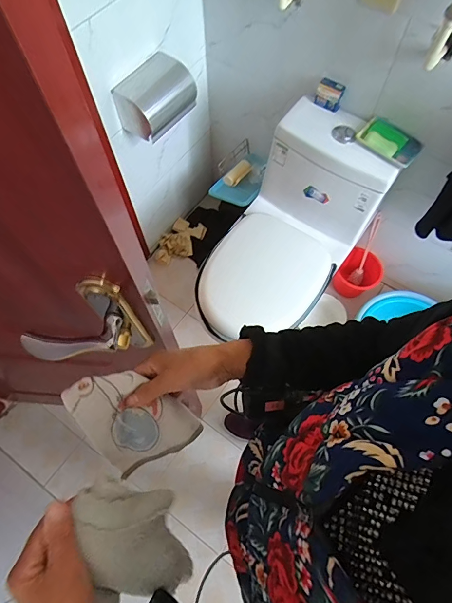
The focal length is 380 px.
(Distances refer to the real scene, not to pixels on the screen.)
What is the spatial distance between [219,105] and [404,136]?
632mm

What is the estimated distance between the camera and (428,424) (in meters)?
0.201

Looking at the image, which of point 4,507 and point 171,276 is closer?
point 4,507

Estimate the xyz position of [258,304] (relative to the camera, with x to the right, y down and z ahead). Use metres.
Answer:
(0.095, 0.008, 1.112)

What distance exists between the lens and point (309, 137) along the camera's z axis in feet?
3.349

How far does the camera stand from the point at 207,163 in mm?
1498

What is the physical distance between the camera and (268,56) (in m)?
1.121

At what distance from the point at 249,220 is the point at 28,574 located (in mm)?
1000

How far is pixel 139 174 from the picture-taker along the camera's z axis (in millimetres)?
1387

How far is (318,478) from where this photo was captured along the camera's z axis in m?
0.223

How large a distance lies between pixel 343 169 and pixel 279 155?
0.647 ft

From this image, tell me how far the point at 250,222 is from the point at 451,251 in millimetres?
660

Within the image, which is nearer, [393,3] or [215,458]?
[393,3]

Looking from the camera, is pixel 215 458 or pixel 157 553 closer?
pixel 157 553

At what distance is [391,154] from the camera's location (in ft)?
3.215

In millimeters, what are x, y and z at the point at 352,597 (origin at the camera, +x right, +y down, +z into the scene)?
(62, 146, 187)

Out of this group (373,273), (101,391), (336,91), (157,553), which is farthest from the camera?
(373,273)

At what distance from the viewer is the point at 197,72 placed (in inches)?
48.64

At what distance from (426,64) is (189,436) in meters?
0.979

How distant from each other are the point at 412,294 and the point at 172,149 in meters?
1.003

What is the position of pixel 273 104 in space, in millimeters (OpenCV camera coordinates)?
(155, -637, 1233)

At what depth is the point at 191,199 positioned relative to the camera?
1562mm

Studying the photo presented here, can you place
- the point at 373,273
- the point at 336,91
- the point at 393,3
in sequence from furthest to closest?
the point at 373,273
the point at 336,91
the point at 393,3
